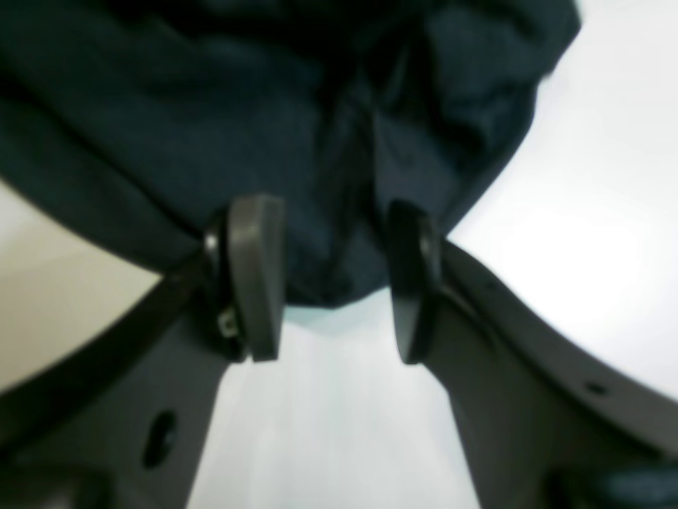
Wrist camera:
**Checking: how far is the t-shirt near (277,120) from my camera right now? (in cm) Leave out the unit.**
15.8

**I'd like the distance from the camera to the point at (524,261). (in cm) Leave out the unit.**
17.1

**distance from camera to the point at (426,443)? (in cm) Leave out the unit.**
16.1

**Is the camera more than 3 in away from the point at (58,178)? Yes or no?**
yes

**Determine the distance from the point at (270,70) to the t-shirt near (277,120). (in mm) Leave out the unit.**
24

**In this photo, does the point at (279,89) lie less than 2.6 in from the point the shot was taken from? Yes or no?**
no

